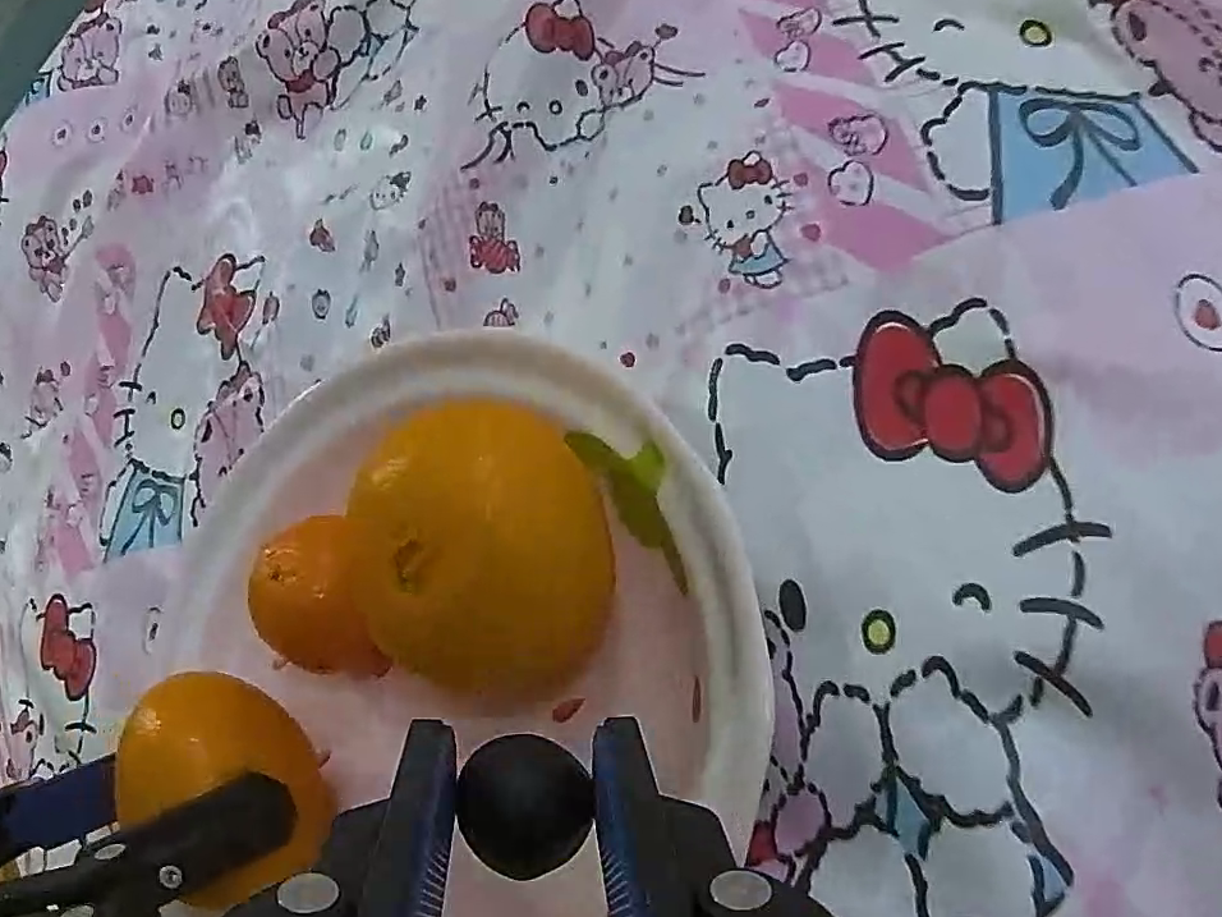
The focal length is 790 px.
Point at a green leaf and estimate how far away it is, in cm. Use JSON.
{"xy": [633, 489], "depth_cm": 17.3}
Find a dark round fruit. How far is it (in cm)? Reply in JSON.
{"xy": [524, 805], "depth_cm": 11.1}
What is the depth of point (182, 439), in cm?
29.2
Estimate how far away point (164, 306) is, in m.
0.323
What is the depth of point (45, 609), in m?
0.303
